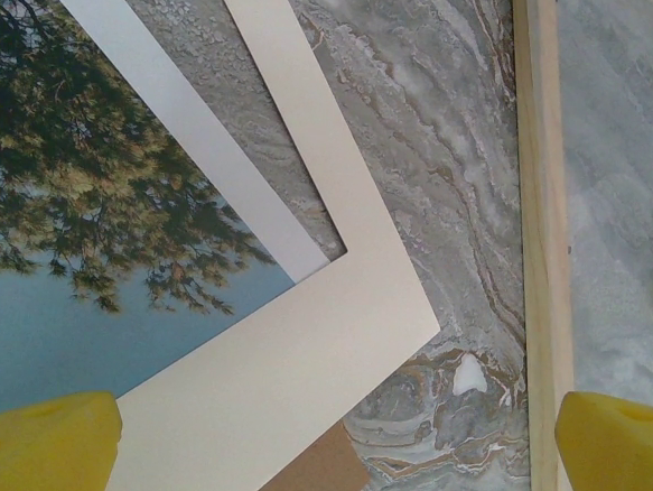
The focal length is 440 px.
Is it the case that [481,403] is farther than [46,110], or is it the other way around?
[481,403]

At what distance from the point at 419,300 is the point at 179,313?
0.096 meters

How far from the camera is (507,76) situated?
22.6 centimetres

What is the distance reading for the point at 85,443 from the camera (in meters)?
0.082

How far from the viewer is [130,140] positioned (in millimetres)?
129

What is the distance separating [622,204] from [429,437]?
20.2cm

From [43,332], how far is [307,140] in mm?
102

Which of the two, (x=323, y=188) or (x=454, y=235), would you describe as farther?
(x=454, y=235)

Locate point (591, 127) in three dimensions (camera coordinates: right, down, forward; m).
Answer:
(0.161, -0.072, 0.263)

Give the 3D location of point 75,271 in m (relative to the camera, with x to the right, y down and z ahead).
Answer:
(-0.068, 0.007, 0.119)

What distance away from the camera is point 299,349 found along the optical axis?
5.95 inches

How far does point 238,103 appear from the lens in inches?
5.88

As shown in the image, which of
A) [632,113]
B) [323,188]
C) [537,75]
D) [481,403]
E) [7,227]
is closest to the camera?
[7,227]

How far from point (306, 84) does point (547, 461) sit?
19.9 centimetres

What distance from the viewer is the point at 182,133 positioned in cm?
13.8

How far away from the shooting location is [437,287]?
0.616ft

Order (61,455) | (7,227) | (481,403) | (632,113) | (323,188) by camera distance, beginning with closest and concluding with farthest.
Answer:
(61,455) → (7,227) → (323,188) → (481,403) → (632,113)

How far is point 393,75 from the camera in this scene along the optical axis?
0.611 ft

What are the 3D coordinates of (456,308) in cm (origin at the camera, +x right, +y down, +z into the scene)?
(5.7, 2.8, 19.3)

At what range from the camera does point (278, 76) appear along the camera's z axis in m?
0.158

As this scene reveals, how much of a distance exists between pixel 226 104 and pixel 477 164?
0.121 meters

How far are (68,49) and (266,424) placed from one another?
126 mm

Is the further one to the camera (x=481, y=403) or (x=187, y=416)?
(x=481, y=403)
